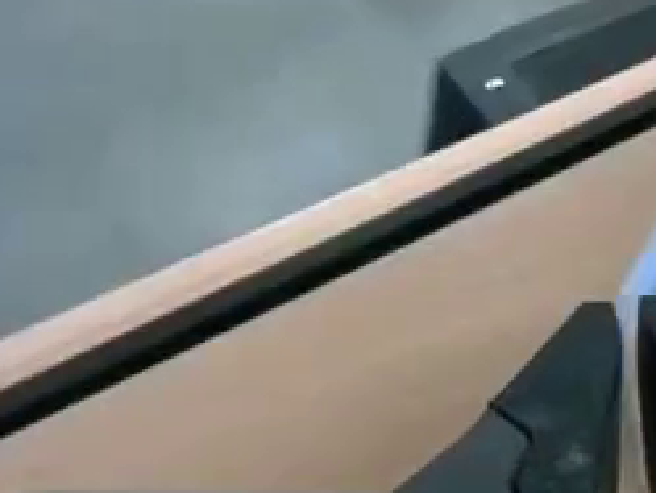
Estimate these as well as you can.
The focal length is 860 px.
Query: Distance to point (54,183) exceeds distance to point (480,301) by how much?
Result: Relative to point (480,301), point (54,183) is further back by 3.6 ft.
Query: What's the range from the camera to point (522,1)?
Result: Point (522,1) is at a depth of 5.1 ft.
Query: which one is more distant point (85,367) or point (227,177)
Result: Given point (85,367) and point (227,177), the farther one from the lens is point (227,177).
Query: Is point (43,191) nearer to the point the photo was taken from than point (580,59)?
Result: no
